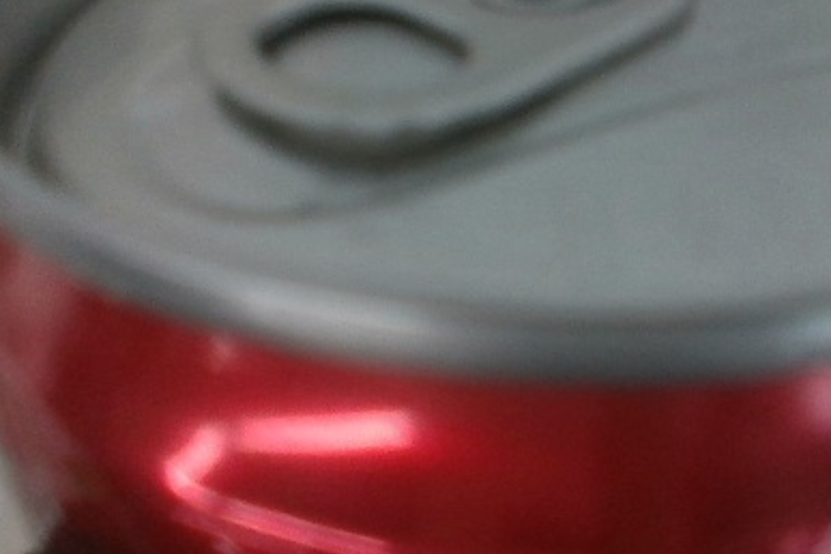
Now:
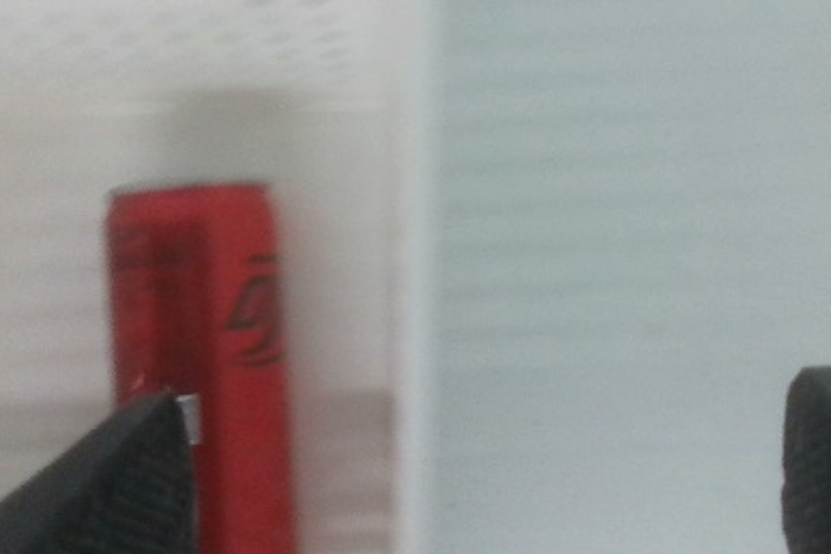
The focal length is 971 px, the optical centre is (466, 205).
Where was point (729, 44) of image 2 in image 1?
out of view
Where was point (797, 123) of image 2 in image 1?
out of view
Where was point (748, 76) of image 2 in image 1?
out of view
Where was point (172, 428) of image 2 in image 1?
on the gripper
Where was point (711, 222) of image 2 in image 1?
out of view
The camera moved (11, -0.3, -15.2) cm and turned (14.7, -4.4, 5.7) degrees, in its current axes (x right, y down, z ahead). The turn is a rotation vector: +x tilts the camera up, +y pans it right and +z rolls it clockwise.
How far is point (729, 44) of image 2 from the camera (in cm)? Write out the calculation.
Match in image 1: out of view, so can't triangulate
Depth by eye ≈ 37.7 cm
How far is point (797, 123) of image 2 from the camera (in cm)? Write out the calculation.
Match in image 1: out of view, so can't triangulate
Depth by eye ≈ 37.3 cm
